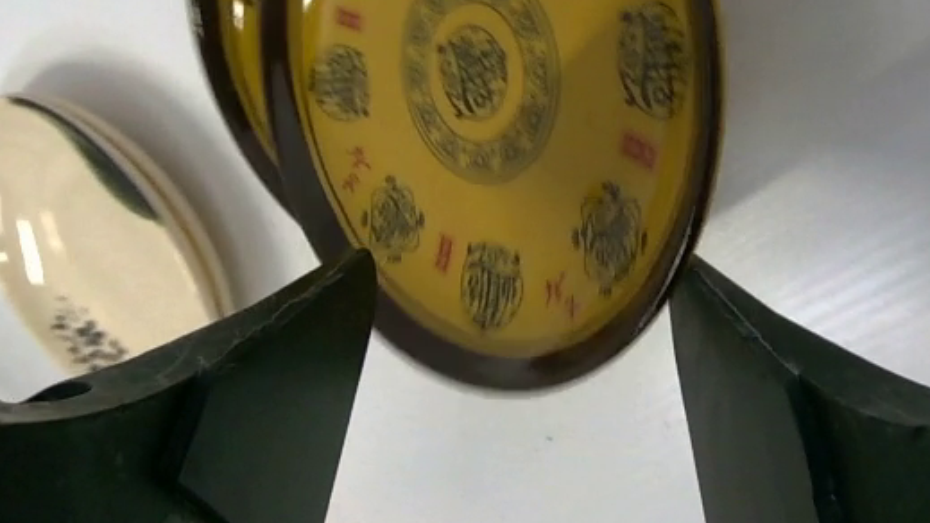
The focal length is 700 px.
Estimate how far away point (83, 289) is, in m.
0.315
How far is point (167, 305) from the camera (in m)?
0.290
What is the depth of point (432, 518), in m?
0.284
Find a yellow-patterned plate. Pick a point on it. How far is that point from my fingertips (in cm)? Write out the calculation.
Where the fingertips would meet: at (509, 280), depth ≈ 14.9 cm
Yellow-patterned plate: at (491, 45), depth ≈ 15.5 cm
Forward = object depth − fingertip depth = 15.5 − 14.9 = 0.6 cm
Right of the fingertips ≈ -0.4 cm
Down from the fingertips ≈ -5.1 cm
Total distance = √(forward² + right² + down²) = √(0.6² + (-0.4)² + (-5.1)²) = 5.2 cm
